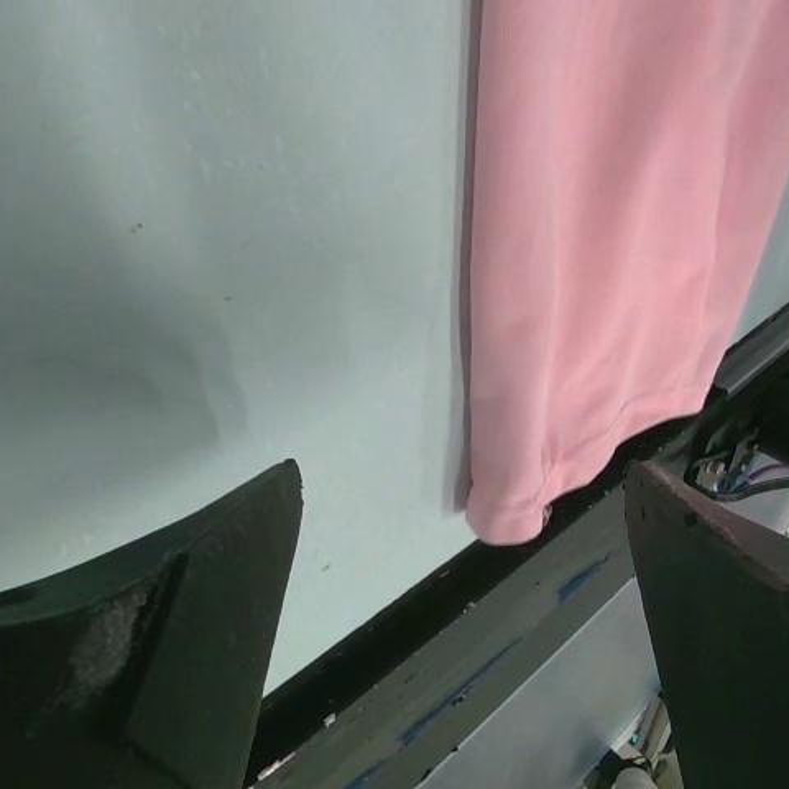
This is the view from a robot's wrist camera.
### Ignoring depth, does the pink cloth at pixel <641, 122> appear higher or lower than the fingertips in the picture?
higher

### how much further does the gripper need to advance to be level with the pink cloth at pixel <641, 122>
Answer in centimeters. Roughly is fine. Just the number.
11

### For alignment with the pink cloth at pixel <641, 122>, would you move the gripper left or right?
right

